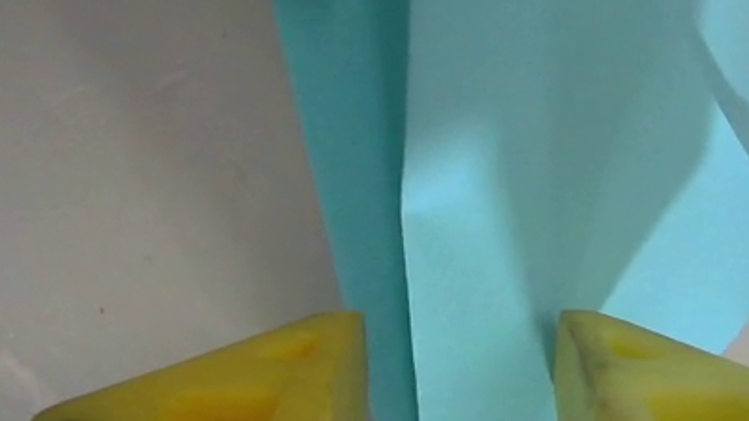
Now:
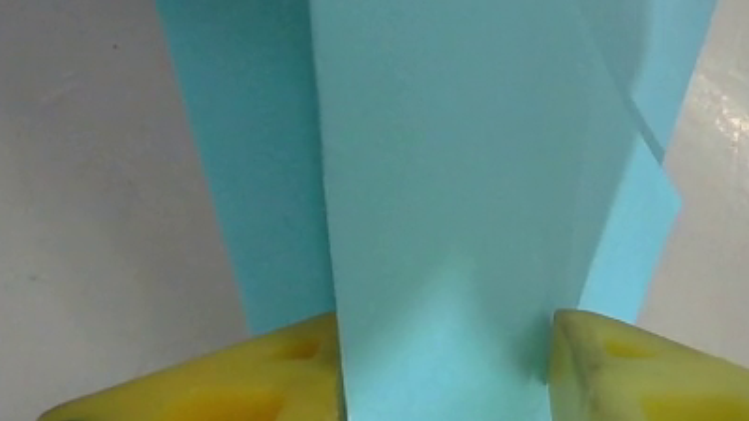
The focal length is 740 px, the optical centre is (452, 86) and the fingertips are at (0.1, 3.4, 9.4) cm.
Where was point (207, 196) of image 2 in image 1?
[310, 180]
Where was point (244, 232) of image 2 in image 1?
[345, 216]
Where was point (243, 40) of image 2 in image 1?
[347, 25]
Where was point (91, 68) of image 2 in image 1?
[201, 55]
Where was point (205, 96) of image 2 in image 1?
[310, 82]
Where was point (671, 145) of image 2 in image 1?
out of view
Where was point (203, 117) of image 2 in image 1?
[308, 103]
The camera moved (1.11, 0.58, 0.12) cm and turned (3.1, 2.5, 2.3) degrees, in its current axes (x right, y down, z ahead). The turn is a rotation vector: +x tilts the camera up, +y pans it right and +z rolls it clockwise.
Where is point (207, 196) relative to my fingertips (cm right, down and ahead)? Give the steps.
Same point in image 1: (310, 180)
Lens distortion: small
Without the rotation = (310, 180) rotated by (-3.1, -2.5, -2.3) degrees = (280, 228)
Shift in x = 280 - 207 = 73 px
Pixels from centre = 280 - 452 = -172 px
Depth = (focal length · move right - pixels from centre · move ahead) / shift = (740 · 1.11 - (-172) · 0.12) / 73 = (821.4 - (-20.64)) / 73 = 842.04 / 73 = 11.5 cm
Right of the camera = (x - centre x) · depth / focal length = (207 - 452) · 11.5 / 740 = -3.8 cm
Down from the camera = (y - centre y) · depth / focal length = (196 - 86) · 11.5 / 740 = 1.7 cm
From the fingertips = (right, down, depth) - fingertips = (-3.8, 1.7, 11.5) - (0.1, 3.4, 9.4) = (-3.9, -1.7, 2.1) cm
Between the fingers? no
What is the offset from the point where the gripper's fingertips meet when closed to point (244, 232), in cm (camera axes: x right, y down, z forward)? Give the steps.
Same point in image 1: (345, 216)
Lens distortion: small
Without the rotation = (345, 216) rotated by (-3.1, -2.5, -2.3) degrees = (317, 264)
Shift in x = 317 - 244 = 73 px
Pixels from centre = 317 - 452 = -135 px
Depth = (focal length · move right - pixels from centre · move ahead) / shift = (740 · 1.11 - (-135) · 0.12) / 73 = (821.4 - (-16.2)) / 73 = 837.6 / 73 = 11.5 cm
Right of the camera = (x - centre x) · depth / focal length = (244 - 452) · 11.5 / 740 = -3.2 cm
Down from the camera = (y - centre y) · depth / focal length = (232 - 86) · 11.5 / 740 = 2.3 cm
From the fingertips = (right, down, depth) - fingertips = (-3.2, 2.3, 11.5) - (0.1, 3.4, 9.4) = (-3.3, -1.1, 2.1) cm
Between the fingers? no
